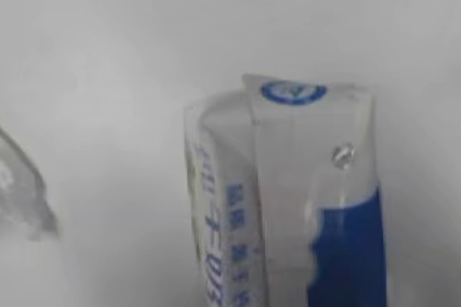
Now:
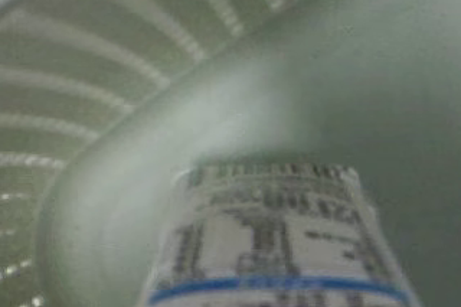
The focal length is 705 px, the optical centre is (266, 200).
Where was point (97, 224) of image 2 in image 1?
out of view
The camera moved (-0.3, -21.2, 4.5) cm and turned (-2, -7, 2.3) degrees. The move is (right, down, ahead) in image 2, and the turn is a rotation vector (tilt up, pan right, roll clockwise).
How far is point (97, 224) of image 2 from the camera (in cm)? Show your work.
In image 1: out of view, so can't triangulate
Depth ≈ 17.5 cm
